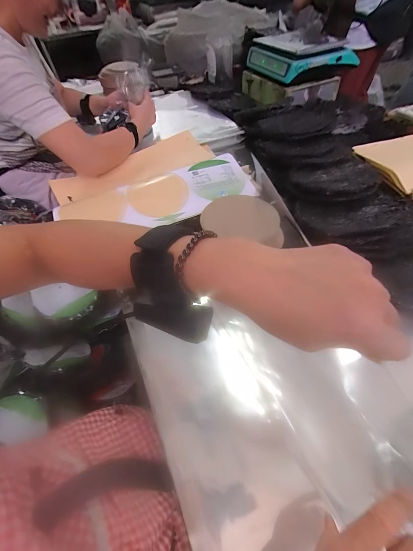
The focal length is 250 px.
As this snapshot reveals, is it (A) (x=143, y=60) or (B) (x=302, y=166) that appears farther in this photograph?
(A) (x=143, y=60)

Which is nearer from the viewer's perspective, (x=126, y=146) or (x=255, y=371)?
(x=255, y=371)

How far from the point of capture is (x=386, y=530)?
0.184 m

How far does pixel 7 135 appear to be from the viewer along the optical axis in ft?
2.390

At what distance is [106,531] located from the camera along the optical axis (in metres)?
0.245

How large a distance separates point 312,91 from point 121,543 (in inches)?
51.20

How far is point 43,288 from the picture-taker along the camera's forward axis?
591mm

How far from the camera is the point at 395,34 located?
3.772 ft

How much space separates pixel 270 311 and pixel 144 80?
1372 millimetres

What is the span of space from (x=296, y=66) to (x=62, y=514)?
125.2 centimetres

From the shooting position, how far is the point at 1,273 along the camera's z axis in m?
0.208

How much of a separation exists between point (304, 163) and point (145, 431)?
66.5 cm

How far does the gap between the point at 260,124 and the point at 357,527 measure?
2.844 ft

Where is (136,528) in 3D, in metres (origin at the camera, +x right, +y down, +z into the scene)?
(-0.075, 0.268, 0.268)

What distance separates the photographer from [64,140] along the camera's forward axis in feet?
2.288

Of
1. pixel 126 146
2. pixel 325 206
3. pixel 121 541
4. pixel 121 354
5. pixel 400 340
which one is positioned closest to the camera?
pixel 400 340

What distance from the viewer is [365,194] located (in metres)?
0.544

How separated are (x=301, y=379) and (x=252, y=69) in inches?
48.09

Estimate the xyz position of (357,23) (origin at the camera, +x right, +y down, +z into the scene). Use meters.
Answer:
(0.648, -1.080, 1.081)

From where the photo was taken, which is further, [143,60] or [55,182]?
[143,60]

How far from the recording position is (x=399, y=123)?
0.797 m

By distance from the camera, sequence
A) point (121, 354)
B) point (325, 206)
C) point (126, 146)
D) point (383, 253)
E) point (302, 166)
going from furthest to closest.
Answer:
1. point (126, 146)
2. point (121, 354)
3. point (302, 166)
4. point (325, 206)
5. point (383, 253)

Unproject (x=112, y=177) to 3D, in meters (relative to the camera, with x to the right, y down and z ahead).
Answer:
(-0.289, -0.301, 0.781)
